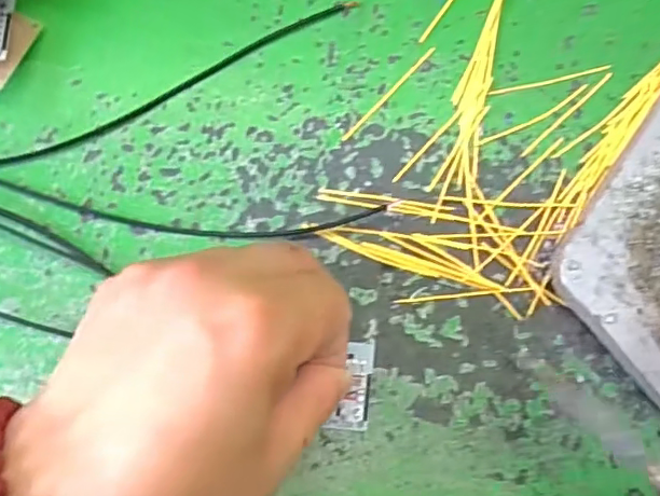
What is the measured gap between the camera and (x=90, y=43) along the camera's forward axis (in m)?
0.237

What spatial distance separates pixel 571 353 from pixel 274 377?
0.442ft

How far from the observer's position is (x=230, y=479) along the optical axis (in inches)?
6.40

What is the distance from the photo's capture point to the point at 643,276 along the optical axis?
0.777 feet

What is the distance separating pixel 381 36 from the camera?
24.9 centimetres

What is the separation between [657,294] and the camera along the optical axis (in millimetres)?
236

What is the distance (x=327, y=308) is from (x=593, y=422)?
0.091 m

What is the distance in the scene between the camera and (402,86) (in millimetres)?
247

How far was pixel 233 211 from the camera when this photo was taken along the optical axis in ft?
0.774

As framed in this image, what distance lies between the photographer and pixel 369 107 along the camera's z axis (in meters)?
0.245

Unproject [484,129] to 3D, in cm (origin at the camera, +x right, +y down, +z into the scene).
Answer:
(6.2, -4.7, 24.8)

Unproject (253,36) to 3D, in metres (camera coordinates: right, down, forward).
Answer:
(-0.030, -0.083, 0.244)

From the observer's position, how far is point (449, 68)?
0.250 metres

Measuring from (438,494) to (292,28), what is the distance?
7.43 inches

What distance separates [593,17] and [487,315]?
13.4 centimetres

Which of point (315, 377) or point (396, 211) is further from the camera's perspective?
point (396, 211)

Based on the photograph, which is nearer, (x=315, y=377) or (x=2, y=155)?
(x=315, y=377)

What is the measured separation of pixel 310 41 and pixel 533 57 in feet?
0.301

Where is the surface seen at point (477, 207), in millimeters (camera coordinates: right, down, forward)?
(58, -16, 244)

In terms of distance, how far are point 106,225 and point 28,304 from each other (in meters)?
0.040
